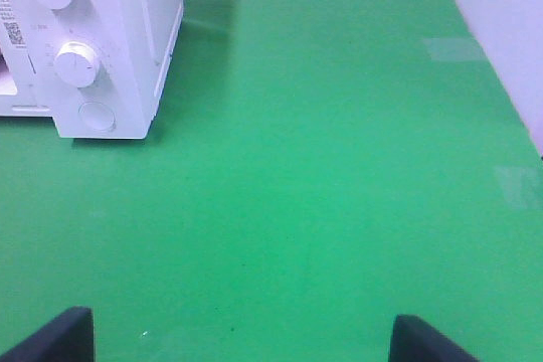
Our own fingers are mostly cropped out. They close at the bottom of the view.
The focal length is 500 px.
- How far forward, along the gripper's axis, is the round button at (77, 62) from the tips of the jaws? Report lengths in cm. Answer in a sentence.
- Along the gripper's pointing direction, the round button at (77, 62) lies ahead of the fingertips by 35.6 centimetres.
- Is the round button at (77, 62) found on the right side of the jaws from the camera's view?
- No.
